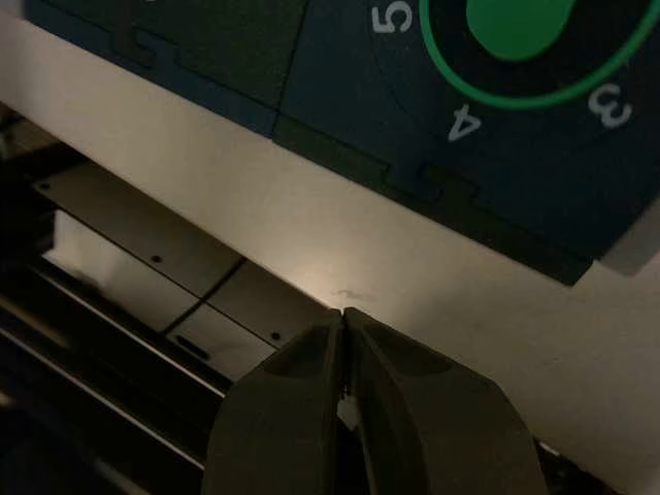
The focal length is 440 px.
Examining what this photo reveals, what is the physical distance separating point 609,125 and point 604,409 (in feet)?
0.66

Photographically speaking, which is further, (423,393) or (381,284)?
(381,284)

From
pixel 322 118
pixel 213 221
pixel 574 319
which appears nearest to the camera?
pixel 322 118

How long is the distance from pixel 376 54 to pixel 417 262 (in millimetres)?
142

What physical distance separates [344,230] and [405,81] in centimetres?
13.5

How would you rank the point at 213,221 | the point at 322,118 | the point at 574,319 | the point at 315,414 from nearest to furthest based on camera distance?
the point at 315,414
the point at 322,118
the point at 574,319
the point at 213,221

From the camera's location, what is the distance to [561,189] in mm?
113

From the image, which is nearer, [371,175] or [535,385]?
[371,175]

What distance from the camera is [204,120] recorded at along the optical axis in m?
0.24

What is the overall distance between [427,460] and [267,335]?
371 millimetres

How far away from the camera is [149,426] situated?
0.29m

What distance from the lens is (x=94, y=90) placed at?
0.845 feet

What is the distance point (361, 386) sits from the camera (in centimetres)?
11.9

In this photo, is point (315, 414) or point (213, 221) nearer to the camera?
point (315, 414)

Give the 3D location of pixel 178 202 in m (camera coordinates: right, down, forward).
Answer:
(-0.096, -0.029, 0.277)

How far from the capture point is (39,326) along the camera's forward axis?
311 mm

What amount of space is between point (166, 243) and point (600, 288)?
0.39 meters

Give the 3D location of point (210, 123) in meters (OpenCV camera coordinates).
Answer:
(-0.066, -0.069, 0.241)

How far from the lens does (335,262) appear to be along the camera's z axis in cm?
25.7

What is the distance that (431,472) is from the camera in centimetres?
6.9

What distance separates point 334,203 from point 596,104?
0.489ft

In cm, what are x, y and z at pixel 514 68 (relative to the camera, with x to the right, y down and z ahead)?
(3.9, -3.8, 9.3)

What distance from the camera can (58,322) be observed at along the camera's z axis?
320mm
